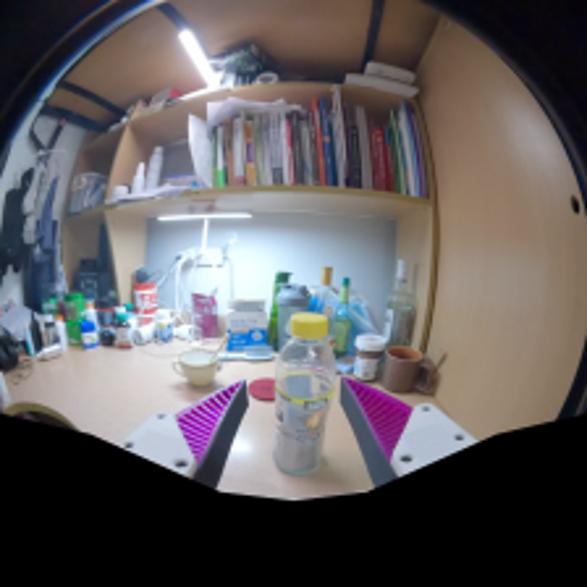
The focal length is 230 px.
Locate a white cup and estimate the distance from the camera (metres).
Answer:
(197, 368), 0.440 metres

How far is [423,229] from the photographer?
21.37 inches

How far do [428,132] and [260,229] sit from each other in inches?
28.66

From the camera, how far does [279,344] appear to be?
675mm

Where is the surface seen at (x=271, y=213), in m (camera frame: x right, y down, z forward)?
(-0.097, -0.321, 0.895)

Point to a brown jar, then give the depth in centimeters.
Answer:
(407, 368), 46.3 centimeters

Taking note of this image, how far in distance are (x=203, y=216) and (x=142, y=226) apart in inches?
16.94

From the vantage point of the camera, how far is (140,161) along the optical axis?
0.629 m

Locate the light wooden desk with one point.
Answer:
(119, 399)

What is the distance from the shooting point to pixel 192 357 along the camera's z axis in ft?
1.621

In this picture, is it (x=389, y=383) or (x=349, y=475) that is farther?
(x=389, y=383)

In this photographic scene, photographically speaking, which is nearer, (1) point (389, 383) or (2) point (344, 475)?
(2) point (344, 475)

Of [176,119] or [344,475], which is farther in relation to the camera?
[176,119]

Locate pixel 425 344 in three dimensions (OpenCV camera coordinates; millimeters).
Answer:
(353, 141, 534)

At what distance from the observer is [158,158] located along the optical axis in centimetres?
63.6

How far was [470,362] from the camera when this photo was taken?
34.1 cm

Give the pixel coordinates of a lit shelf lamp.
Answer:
(205, 218)

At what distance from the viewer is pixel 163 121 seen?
552 millimetres

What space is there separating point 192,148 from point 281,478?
2.603 ft

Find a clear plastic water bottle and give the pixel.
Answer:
(307,415)

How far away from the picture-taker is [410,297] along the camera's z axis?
591 millimetres

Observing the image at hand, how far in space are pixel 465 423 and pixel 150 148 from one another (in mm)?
1342
